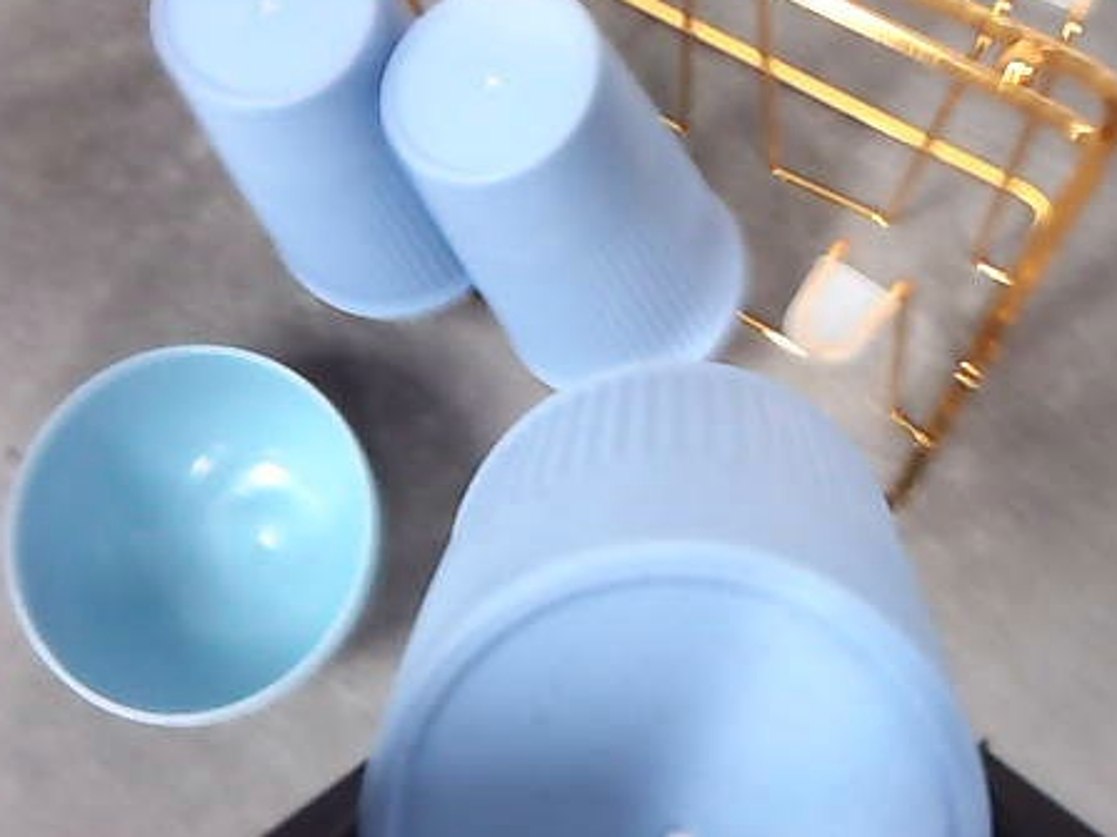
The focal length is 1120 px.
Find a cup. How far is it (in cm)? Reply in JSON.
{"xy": [580, 213], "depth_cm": 28.3}
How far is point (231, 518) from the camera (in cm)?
41.1
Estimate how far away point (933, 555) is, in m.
0.388
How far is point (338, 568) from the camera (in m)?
0.400
